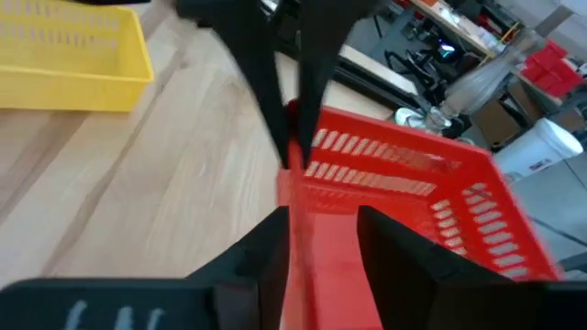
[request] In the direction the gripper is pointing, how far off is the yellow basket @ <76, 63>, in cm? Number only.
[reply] 24.1
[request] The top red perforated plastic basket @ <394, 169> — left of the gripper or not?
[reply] No.
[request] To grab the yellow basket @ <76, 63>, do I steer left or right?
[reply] left
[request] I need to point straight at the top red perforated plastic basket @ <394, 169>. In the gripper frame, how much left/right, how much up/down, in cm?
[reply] right: 6.6; down: 2.4
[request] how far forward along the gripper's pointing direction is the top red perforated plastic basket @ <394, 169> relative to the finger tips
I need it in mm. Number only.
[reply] 115
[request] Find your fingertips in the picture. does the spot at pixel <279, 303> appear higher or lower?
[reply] Lower.
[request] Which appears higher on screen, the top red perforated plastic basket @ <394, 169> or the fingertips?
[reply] The top red perforated plastic basket @ <394, 169>.
